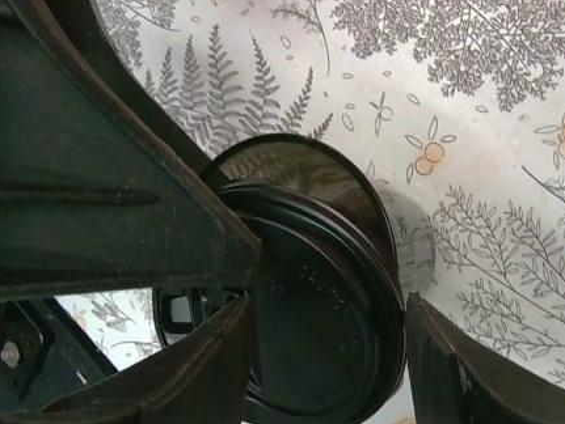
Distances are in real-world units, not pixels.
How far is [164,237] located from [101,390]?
0.06 meters

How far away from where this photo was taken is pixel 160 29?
13.16 inches

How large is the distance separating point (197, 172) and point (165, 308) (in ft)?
0.18

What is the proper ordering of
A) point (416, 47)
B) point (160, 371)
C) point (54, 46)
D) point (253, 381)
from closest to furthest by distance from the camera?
point (160, 371)
point (54, 46)
point (253, 381)
point (416, 47)

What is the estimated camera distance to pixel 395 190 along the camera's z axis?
24.8 cm

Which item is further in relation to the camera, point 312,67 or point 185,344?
point 312,67

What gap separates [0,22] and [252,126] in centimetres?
18.1

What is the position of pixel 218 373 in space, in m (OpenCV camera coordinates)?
(-0.013, 0.033, 0.104)

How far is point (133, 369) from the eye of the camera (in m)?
0.10

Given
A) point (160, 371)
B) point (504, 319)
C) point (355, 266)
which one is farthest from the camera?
point (504, 319)

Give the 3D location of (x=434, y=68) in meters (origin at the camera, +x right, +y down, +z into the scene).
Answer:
(0.071, -0.067, 0.239)

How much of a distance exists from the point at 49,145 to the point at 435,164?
167 millimetres

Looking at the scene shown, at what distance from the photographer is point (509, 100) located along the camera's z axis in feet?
0.72

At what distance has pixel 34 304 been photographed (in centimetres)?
40.5

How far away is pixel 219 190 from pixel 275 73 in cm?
13.0

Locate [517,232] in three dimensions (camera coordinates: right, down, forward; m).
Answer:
(0.103, 0.009, 0.217)

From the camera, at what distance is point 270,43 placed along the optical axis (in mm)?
289

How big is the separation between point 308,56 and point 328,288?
163mm

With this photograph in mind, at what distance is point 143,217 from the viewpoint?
13.6cm

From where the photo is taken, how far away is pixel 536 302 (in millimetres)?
211

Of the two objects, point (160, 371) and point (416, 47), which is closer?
point (160, 371)

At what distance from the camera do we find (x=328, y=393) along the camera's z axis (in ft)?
0.53

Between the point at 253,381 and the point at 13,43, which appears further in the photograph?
the point at 253,381
